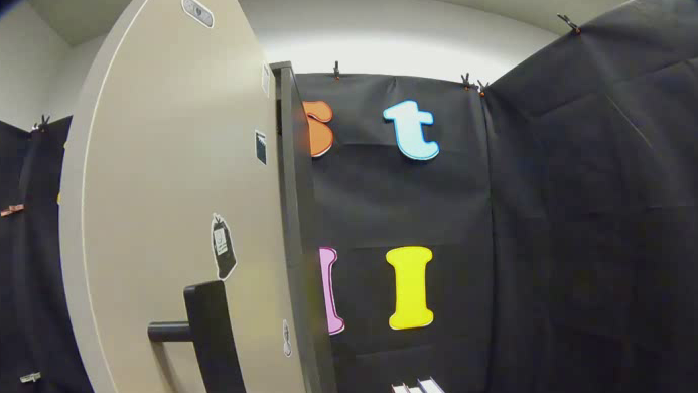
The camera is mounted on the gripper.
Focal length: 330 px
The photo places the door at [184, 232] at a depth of 19.9 cm.
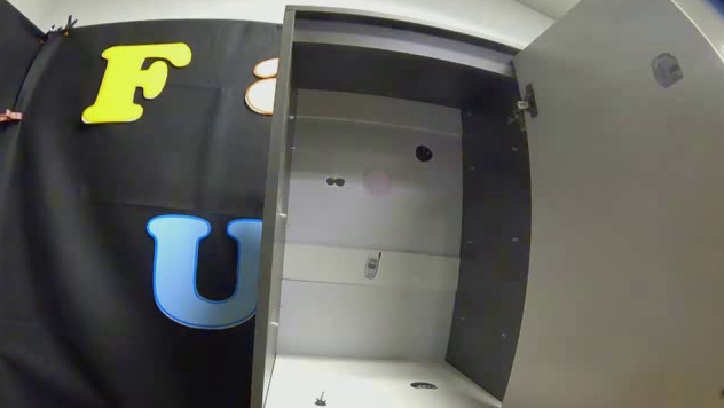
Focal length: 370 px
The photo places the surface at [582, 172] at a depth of 37.7 cm.
